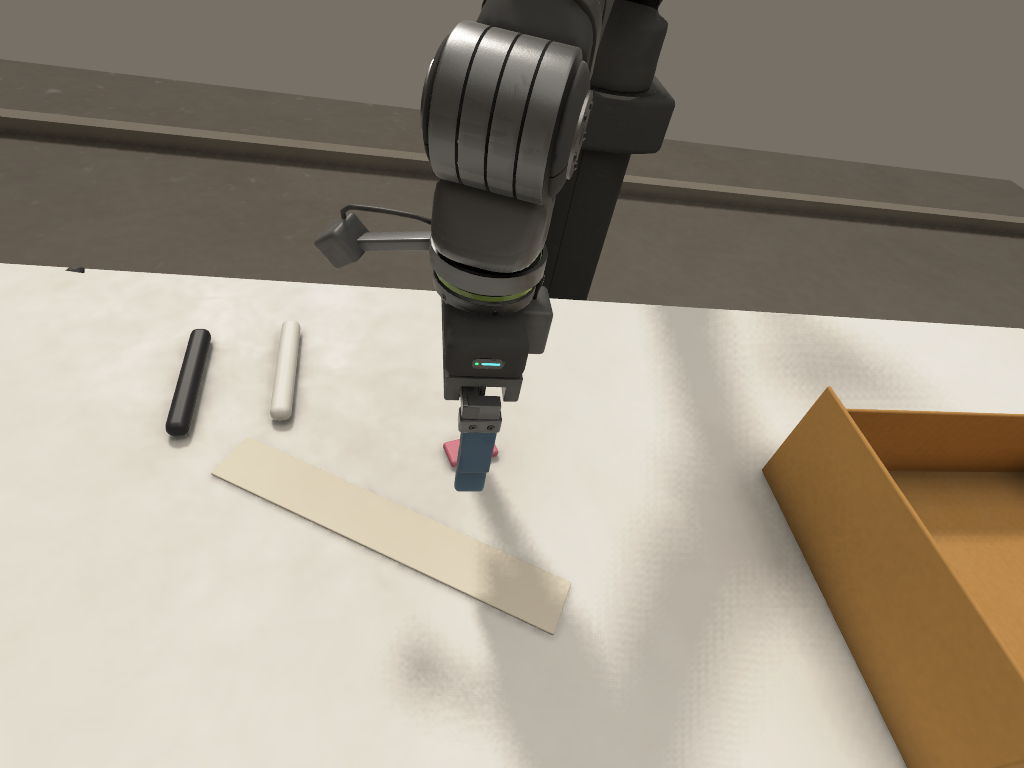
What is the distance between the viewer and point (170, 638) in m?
0.368

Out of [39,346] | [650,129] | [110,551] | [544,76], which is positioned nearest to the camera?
[544,76]

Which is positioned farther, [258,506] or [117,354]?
[117,354]

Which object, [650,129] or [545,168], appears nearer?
[545,168]

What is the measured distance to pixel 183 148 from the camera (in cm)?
223.8

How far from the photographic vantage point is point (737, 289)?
2.146 meters

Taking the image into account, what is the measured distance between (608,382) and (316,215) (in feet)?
5.845

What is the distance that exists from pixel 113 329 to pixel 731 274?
2.124 m

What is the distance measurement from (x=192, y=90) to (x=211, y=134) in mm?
634

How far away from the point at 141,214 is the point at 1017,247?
3929 millimetres

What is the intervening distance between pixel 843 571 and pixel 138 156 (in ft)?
8.610

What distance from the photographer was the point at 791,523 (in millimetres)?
504

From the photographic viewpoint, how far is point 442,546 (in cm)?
44.0

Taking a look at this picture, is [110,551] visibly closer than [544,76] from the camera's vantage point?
No

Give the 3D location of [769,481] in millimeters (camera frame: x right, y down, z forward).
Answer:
(247, 93, 536)

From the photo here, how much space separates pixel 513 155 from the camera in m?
0.255

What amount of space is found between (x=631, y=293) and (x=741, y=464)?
1.534m

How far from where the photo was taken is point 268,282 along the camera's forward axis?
0.636 m

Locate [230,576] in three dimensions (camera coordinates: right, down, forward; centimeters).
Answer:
(-20.2, 13.8, 40.2)

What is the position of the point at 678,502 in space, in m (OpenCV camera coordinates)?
(0.151, 0.108, 0.508)

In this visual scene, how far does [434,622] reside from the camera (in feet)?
1.317

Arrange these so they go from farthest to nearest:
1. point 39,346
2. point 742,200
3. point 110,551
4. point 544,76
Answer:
point 742,200 → point 39,346 → point 110,551 → point 544,76

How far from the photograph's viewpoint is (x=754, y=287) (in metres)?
2.175
